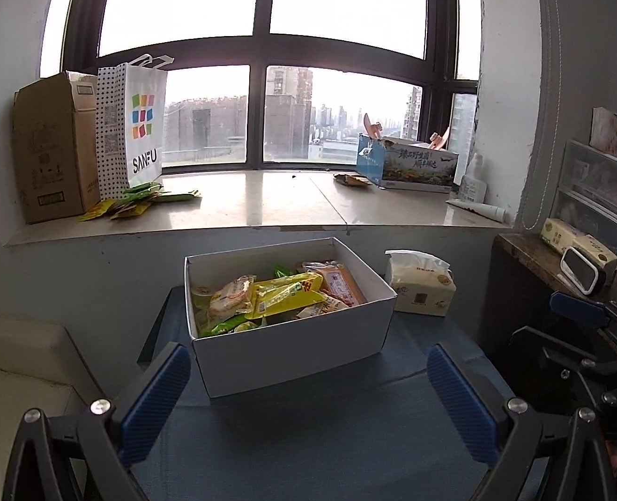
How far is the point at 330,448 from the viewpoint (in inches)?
11.74

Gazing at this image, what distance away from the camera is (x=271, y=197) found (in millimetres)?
743

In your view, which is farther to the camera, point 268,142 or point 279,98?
point 268,142

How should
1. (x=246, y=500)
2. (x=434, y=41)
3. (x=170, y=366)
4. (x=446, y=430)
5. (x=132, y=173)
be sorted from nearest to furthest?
(x=170, y=366) < (x=246, y=500) < (x=446, y=430) < (x=132, y=173) < (x=434, y=41)

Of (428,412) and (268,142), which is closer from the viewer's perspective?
(428,412)

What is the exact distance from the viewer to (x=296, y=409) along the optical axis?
1.149ft

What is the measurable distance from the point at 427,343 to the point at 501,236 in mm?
446

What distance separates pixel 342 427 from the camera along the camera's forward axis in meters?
0.327

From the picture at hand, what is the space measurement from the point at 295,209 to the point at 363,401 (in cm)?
44.5

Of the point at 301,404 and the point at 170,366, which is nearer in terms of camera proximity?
the point at 170,366

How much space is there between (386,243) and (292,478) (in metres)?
0.518

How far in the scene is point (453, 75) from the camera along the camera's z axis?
924 millimetres

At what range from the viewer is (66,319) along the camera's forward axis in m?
0.560

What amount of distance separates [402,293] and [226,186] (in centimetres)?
58.3

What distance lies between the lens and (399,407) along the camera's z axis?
35.5 cm

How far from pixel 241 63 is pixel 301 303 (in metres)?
0.904

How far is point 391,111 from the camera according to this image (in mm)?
1062

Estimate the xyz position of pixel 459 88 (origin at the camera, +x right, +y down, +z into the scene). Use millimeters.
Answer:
(596, -654, 901)

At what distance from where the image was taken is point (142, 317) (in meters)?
0.602

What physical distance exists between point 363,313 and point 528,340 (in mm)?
279

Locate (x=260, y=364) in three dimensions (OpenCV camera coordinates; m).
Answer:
(-0.063, 0.149, 0.353)

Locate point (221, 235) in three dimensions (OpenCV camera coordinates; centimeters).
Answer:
(-17.3, -3.0, 55.9)

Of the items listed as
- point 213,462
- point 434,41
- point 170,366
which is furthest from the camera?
point 434,41
